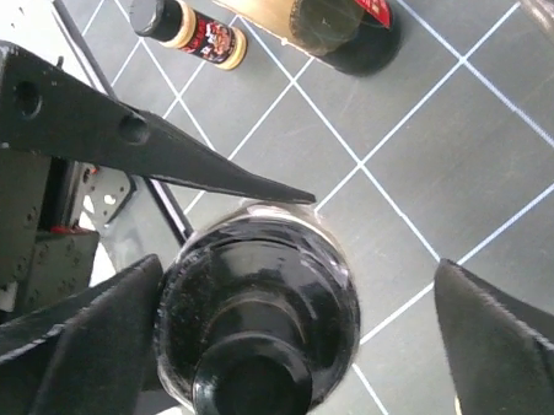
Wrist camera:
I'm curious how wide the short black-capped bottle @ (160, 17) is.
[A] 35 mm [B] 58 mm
A
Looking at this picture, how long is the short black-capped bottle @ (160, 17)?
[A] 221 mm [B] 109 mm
B
